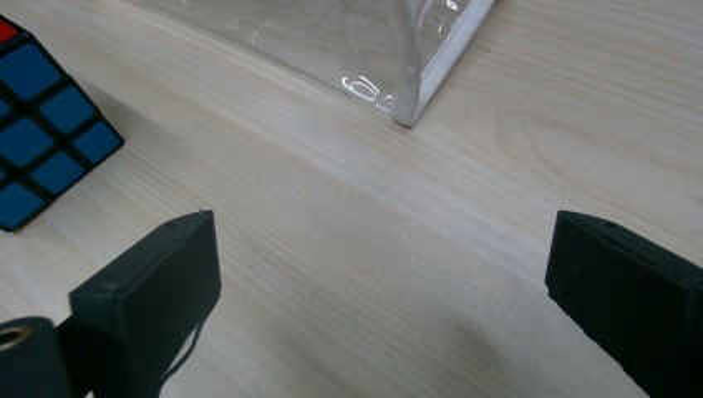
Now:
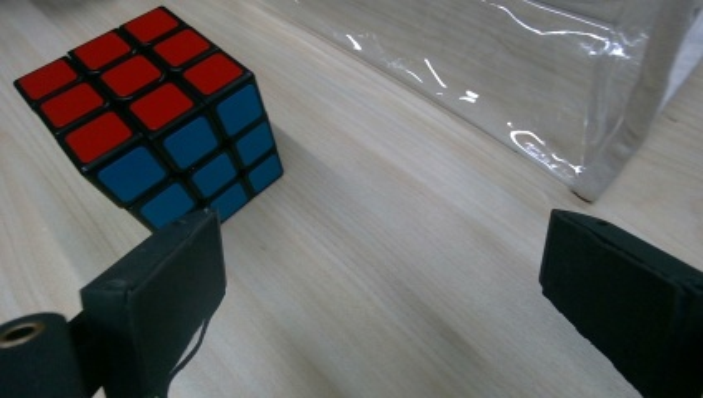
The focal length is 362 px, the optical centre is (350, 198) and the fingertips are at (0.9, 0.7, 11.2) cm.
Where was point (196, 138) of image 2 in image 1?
out of view
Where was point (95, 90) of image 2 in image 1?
out of view
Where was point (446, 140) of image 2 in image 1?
[283, 92]
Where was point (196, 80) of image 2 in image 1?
out of view
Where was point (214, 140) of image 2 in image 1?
[4, 104]
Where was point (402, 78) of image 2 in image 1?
[246, 44]
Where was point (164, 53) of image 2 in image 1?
out of view
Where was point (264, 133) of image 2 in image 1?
[77, 99]
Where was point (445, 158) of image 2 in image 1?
[280, 108]
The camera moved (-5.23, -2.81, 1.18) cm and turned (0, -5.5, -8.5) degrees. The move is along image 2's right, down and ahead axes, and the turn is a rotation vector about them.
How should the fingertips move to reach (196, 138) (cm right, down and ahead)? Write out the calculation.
Same point in image 1: out of view, so can't triangulate
Estimated depth ~ 11.1 cm
Right of the camera = (x - centre x) * depth / focal length = (196 - 350) * 11.1 / 362 = -4.7 cm
Down from the camera = (y - centre y) * depth / focal length = (138 - 198) * 11.1 / 362 = -1.8 cm
Offset = (right, down, depth) - fingertips = (-4.7, -1.8, 11.1) - (0.9, 0.7, 11.2) = (-5.6, -2.5, -0.1) cm
Between the fingers? no
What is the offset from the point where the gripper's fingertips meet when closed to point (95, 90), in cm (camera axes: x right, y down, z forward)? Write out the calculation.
Same point in image 1: out of view, so can't triangulate
Estimated depth ~ 10.9 cm
Right of the camera = (x - centre x) * depth / focal length = (95 - 350) * 10.9 / 362 = -7.7 cm
Down from the camera = (y - centre y) * depth / focal length = (90 - 198) * 10.9 / 362 = -3.3 cm
Offset = (right, down, depth) - fingertips = (-7.7, -3.3, 10.9) - (0.9, 0.7, 11.2) = (-8.6, -4.0, -0.3) cm
Between the fingers? no
